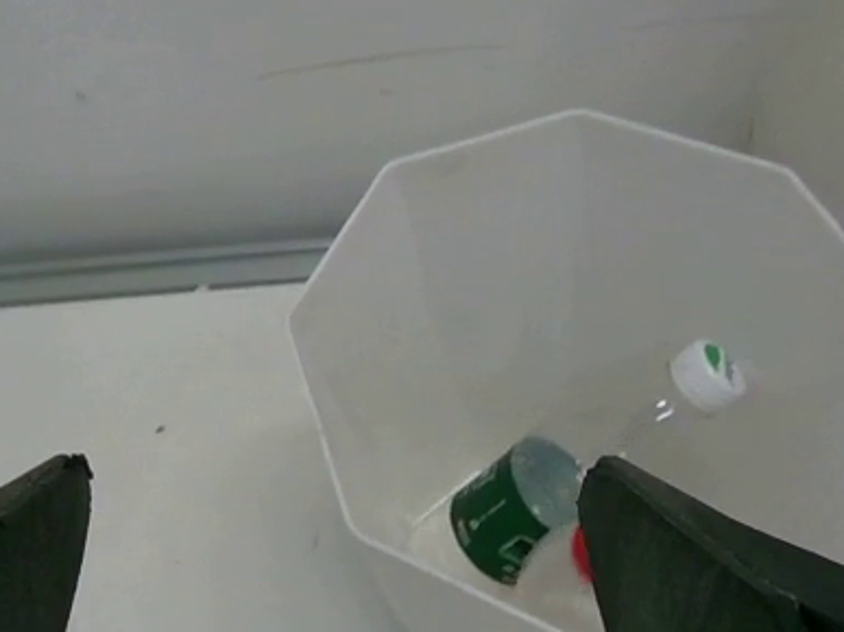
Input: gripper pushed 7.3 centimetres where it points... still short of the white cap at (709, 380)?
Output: Yes.
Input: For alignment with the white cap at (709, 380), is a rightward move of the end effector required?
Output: Yes.
